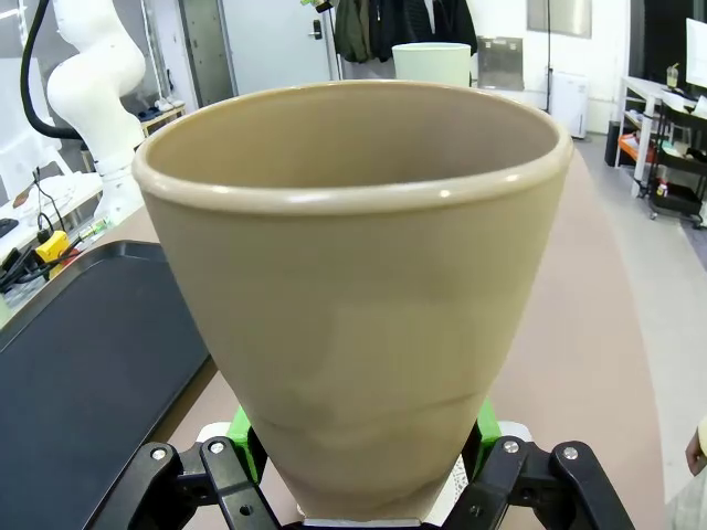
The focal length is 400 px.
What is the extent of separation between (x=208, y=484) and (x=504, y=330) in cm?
8.4

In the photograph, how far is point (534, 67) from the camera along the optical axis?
300.3 centimetres

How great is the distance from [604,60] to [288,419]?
13.151 feet

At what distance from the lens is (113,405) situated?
0.753 ft

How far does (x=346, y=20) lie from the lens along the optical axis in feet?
10.020

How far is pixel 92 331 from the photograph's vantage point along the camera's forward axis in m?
0.294

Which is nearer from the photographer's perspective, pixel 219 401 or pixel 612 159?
pixel 219 401

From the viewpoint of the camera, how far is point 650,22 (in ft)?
7.765

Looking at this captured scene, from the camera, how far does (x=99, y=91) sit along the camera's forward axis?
514 mm

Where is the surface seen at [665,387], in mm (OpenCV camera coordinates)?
(1090, 382, 1072)

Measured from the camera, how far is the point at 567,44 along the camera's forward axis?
277.5cm

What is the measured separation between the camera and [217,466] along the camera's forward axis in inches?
3.66

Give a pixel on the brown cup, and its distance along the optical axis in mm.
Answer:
(354, 288), 54 mm

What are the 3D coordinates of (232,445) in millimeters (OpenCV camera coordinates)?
(-35, 47, 103)

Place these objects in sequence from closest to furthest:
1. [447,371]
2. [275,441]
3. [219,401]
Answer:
[447,371]
[275,441]
[219,401]

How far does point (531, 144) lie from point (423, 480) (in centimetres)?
9.1

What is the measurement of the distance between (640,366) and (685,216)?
8.338 feet

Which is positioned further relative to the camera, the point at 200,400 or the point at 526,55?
the point at 526,55
